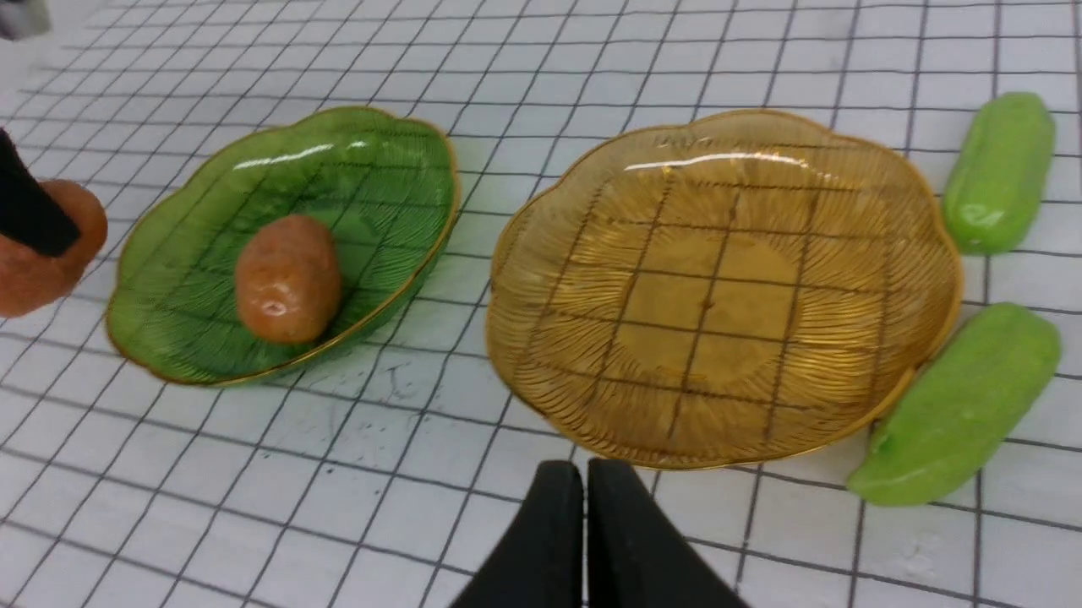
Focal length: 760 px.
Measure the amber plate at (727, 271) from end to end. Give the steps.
Real size: about 24.4 cm
Edge pixels: (487, 339), (953, 244)
Apparent size = sqrt((953 - 487)^2 + (339 - 244)^2) = 476 px
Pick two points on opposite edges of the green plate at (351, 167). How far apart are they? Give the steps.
Real size: about 25.1 cm
Edge pixels: (109, 334), (454, 162)
Apparent size = sqrt((454 - 109)^2 + (334 - 162)^2) = 385 px
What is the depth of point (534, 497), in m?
0.10
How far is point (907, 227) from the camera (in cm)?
41.8
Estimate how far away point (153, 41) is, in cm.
83.3
